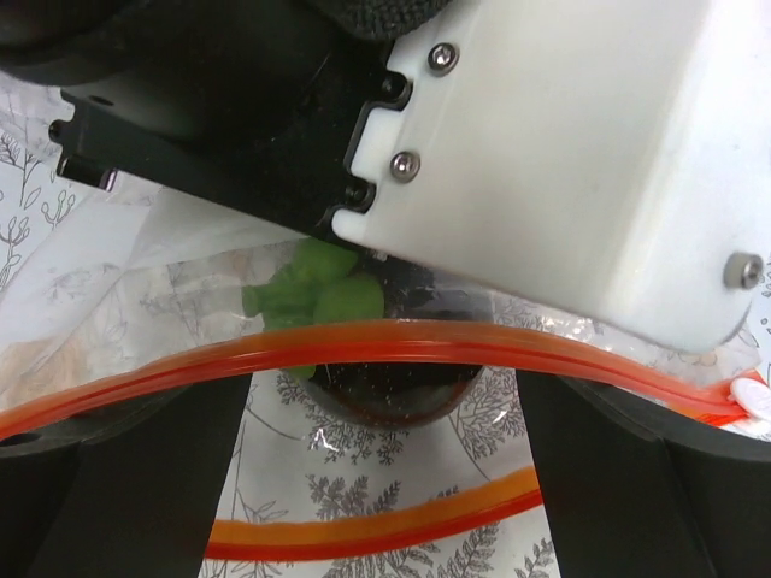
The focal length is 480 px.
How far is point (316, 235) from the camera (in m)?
0.09
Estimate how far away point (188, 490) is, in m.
0.10
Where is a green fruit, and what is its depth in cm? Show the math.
Position in the image: (319, 261)
Edge pixels: (294, 256), (347, 273)
Span in the image = √((347 - 294)² + (273 - 256)²) = 56 px
Real span ≈ 1.6 cm
Distance = focal length · real span / span in the image = 480 · 1.6 / 56 = 13.7 cm
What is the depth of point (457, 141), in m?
0.08
